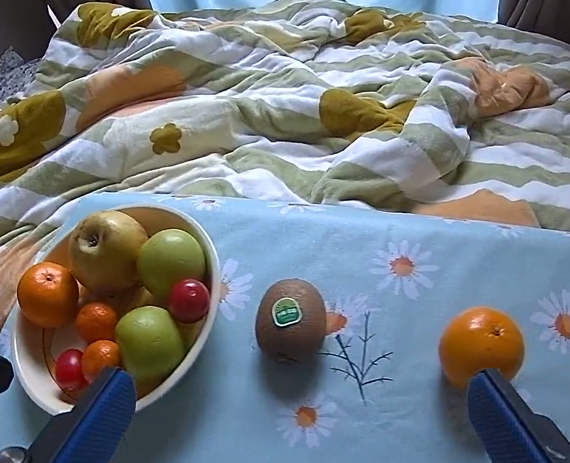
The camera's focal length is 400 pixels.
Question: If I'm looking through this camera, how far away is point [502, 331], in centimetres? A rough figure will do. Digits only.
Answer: 22

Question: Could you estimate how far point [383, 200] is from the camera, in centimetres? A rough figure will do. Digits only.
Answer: 55

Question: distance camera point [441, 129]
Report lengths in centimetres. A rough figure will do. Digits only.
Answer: 60

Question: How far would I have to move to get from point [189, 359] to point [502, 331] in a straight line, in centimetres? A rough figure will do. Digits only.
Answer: 20

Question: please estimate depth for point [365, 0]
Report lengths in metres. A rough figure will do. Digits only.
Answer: 1.25

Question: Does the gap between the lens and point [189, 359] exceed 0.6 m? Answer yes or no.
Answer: no

